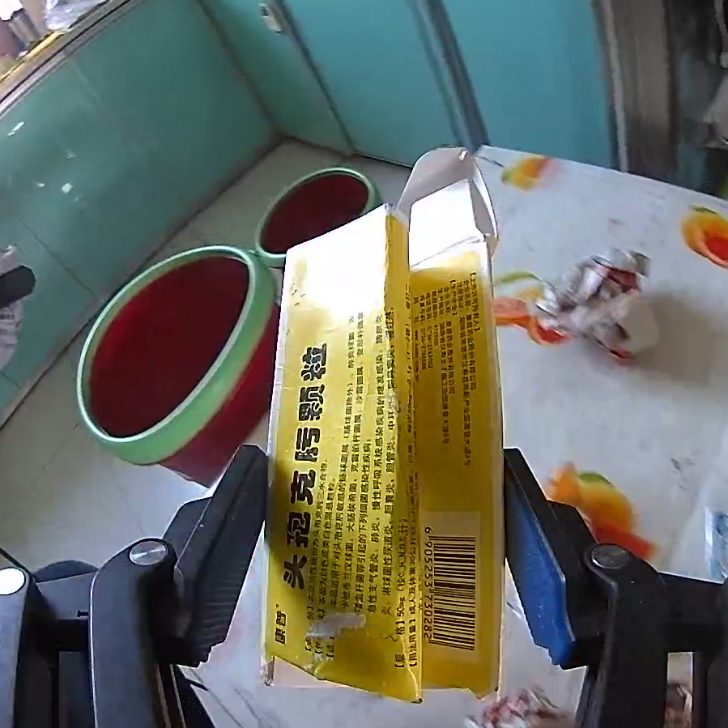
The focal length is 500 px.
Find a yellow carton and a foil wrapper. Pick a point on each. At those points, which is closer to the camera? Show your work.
Yellow carton: pixel (387, 404), depth ≈ 10.2 cm
Foil wrapper: pixel (594, 302), depth ≈ 29.8 cm
Compare the depths: 10.2 < 29.8
Answer: yellow carton
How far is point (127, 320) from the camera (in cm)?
54.7
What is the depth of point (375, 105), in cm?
114.5
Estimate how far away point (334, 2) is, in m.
0.92
